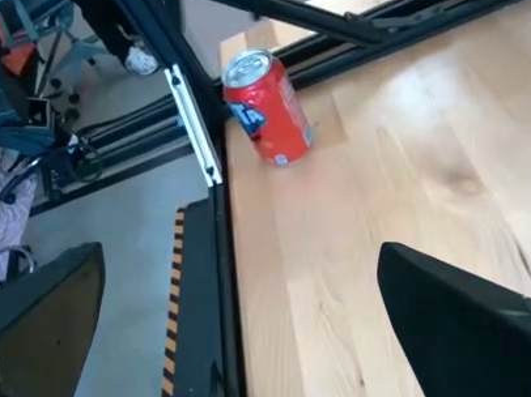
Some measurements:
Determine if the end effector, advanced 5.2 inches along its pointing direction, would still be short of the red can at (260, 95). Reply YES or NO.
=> YES
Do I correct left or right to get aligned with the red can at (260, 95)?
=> Right
